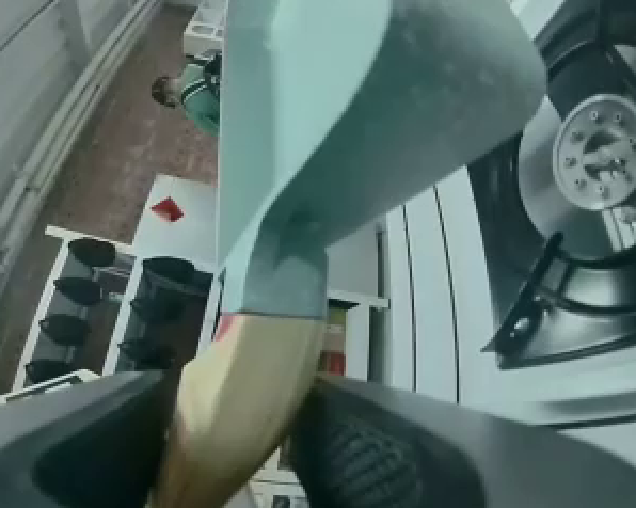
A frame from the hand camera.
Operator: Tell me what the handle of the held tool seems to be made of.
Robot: Wood
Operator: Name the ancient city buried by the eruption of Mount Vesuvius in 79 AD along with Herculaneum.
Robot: Pompeii
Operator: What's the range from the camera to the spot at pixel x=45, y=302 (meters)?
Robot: approximately 1.19 meters
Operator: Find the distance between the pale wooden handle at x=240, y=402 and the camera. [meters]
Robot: approximately 0.08 meters
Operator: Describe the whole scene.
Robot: A gripper with dark fingers holds a tool with a pale handle and a wide, bluish-green blade. A stove burner is on the right, and white racks with rows of dark, rounded items are on the left. A person in a green top is in the background on a reddish-brown floor.
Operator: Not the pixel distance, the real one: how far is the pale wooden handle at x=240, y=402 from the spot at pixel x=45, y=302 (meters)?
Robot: approximately 1.70 meters
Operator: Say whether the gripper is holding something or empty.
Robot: Holding something
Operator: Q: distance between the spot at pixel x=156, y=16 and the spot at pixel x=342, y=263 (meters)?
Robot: approximately 3.82 meters
